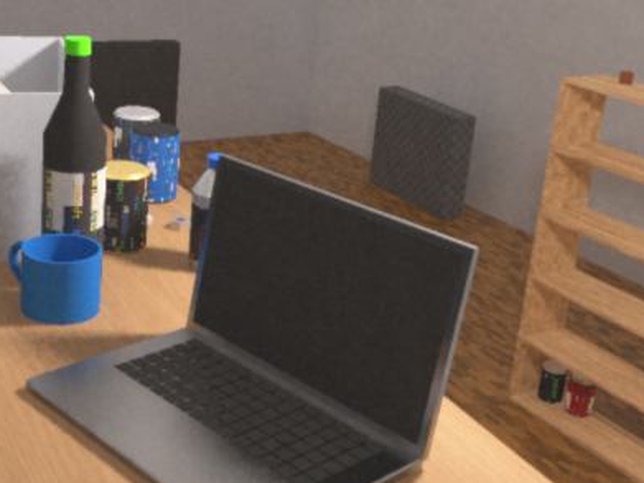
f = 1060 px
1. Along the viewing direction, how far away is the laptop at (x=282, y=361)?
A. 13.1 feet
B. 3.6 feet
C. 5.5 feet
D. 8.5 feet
B
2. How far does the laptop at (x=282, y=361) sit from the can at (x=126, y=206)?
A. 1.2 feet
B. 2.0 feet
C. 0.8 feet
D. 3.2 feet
A
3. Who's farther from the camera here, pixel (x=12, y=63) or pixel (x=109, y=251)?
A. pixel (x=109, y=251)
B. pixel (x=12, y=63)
B
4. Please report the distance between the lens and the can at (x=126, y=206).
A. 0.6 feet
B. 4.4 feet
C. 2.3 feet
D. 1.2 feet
B
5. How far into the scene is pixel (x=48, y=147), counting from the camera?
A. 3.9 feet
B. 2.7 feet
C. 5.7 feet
A
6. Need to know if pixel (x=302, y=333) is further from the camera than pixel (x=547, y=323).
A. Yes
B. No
B
